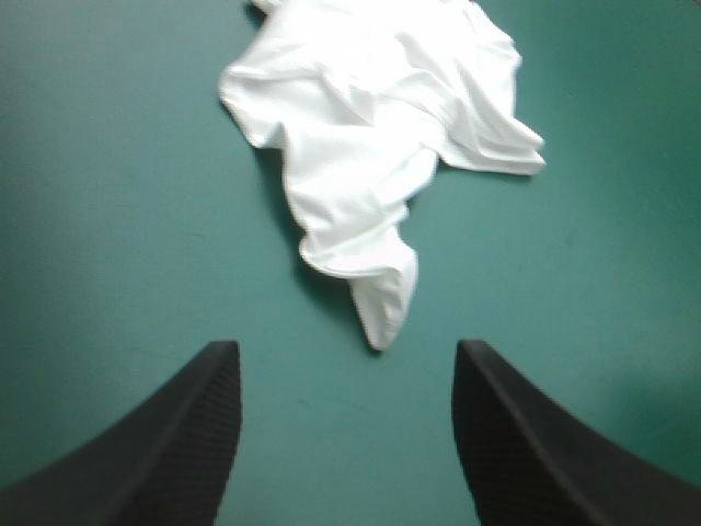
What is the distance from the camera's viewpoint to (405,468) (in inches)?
11.06

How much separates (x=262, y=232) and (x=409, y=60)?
0.190 meters

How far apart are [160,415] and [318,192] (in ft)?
0.821

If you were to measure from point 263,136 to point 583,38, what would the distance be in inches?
14.71

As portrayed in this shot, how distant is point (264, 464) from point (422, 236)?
174 millimetres

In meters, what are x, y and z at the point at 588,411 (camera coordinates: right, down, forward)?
(0.145, 0.105, 0.327)

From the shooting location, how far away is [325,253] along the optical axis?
317mm

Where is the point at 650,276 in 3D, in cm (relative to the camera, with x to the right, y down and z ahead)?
(22.3, 3.0, 40.2)

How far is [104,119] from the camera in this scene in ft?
1.134

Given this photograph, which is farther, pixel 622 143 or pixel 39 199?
pixel 622 143

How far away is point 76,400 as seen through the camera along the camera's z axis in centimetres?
25.5

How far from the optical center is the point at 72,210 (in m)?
0.306

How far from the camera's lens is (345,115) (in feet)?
1.294

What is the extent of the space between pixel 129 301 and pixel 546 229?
286mm

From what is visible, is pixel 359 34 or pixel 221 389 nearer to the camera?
pixel 221 389

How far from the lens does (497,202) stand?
399mm

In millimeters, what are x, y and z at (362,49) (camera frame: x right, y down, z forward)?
(12, -141, 410)

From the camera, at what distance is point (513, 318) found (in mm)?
348

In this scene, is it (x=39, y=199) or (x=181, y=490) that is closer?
(x=181, y=490)

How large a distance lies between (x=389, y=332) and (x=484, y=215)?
0.130 metres

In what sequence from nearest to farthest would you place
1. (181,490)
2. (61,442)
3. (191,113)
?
(181,490), (61,442), (191,113)

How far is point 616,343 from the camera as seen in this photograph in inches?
14.18

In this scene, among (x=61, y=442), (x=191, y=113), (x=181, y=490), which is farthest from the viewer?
(x=191, y=113)
